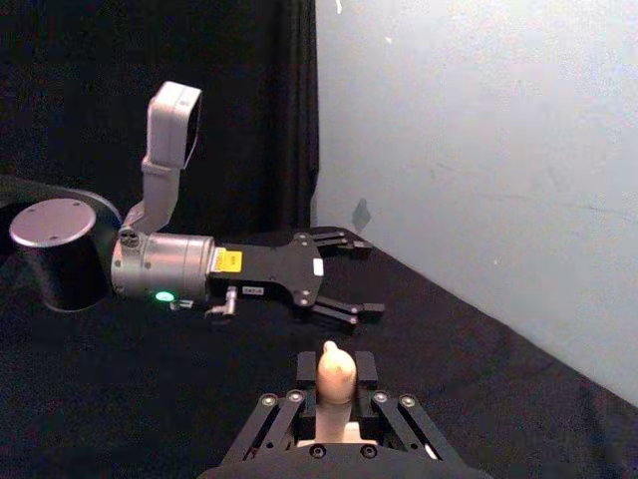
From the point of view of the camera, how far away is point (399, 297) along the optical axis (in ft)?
1.894

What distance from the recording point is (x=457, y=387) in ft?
1.320

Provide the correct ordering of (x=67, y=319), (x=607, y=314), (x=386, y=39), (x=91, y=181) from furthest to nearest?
(x=91, y=181)
(x=386, y=39)
(x=67, y=319)
(x=607, y=314)

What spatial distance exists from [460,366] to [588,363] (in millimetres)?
140

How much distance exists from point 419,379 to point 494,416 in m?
0.078

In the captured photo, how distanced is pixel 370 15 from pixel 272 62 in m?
0.284

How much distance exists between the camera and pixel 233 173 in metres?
0.948

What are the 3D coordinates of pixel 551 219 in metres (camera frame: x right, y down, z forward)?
(0.267, -0.024, 0.444)

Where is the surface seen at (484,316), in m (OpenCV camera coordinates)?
(0.227, 0.104, 0.528)

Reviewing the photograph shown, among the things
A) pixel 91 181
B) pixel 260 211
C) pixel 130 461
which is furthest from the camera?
pixel 260 211

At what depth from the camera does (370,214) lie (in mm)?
782

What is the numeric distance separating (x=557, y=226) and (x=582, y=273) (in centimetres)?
5.8

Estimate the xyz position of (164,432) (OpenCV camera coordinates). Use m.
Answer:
(-0.130, 0.165, 0.334)

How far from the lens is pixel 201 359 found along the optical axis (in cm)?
42.8

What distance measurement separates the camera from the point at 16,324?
47.8 cm

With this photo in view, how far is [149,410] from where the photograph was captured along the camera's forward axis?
1.173 ft

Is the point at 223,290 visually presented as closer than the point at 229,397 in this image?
Yes

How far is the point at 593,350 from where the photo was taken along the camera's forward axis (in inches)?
16.57

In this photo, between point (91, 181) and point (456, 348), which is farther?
point (91, 181)

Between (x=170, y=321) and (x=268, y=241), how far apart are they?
32.7 centimetres

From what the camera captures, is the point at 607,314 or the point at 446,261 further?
the point at 446,261

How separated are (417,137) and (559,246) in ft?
0.918

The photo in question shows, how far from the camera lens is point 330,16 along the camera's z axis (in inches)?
32.06
